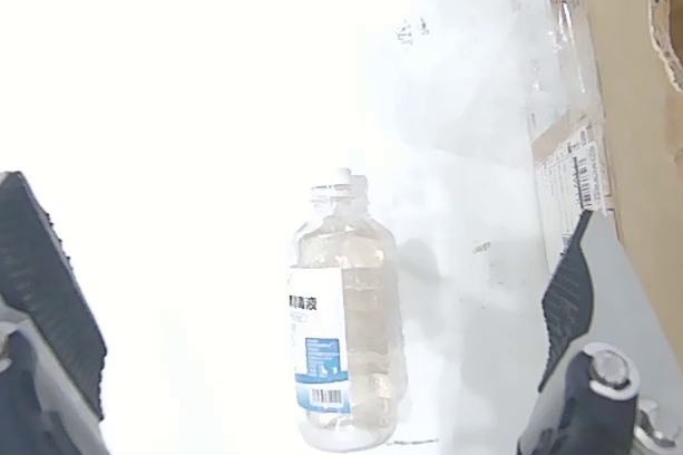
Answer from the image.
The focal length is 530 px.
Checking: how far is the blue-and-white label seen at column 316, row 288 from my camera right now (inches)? 10.0 in
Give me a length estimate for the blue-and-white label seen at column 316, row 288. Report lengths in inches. 2.7 in
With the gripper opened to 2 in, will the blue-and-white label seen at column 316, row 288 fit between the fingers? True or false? true
